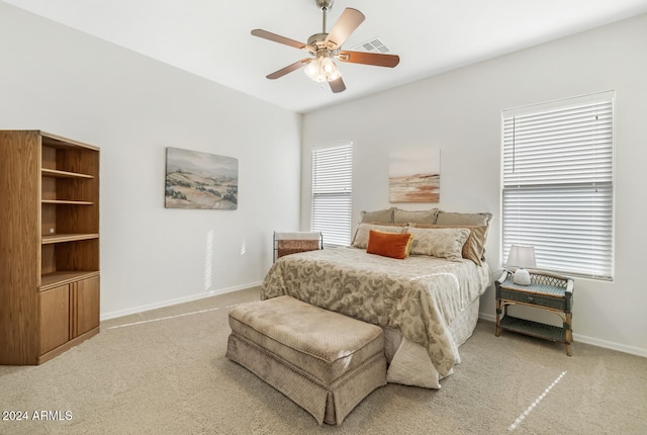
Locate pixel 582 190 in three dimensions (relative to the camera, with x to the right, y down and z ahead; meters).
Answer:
(2.59, -0.27, 2.90)

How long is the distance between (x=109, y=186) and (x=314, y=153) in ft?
10.5

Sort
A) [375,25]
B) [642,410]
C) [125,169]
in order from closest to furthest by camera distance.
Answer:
[642,410] → [375,25] → [125,169]

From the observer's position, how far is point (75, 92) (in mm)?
2984

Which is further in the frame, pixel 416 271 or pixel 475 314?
pixel 475 314

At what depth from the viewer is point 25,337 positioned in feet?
7.46

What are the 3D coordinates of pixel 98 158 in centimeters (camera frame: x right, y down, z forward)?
(-224, -59, 289)

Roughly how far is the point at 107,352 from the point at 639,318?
468 centimetres

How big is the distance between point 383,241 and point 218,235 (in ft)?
8.00

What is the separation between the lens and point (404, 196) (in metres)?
4.09

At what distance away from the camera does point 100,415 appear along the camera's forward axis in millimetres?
1749

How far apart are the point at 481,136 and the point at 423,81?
1126 mm

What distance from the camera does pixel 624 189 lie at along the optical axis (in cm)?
267

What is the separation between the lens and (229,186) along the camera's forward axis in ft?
14.2

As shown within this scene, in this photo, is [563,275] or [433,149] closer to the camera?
[563,275]

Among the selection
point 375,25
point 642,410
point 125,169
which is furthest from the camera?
point 125,169

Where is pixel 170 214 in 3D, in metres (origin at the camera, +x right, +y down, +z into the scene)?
(-1.98, -0.03, 3.75)

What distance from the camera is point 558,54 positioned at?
299 cm

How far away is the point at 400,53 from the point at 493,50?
1.02 m

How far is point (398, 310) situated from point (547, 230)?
2179mm

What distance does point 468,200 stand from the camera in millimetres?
3572

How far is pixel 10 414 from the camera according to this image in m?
1.74

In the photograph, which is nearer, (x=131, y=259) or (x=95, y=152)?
(x=95, y=152)
